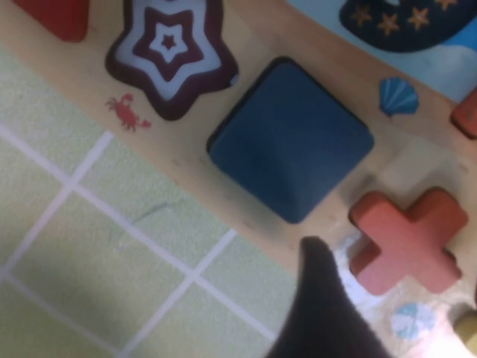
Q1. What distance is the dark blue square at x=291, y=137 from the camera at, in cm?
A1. I'd estimate 13.1cm.

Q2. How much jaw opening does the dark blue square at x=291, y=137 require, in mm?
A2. That'd be about 38mm.

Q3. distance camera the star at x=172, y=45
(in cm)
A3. Around 13.2cm.

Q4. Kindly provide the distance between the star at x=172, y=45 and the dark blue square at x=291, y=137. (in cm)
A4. Somewhere around 4.4cm.

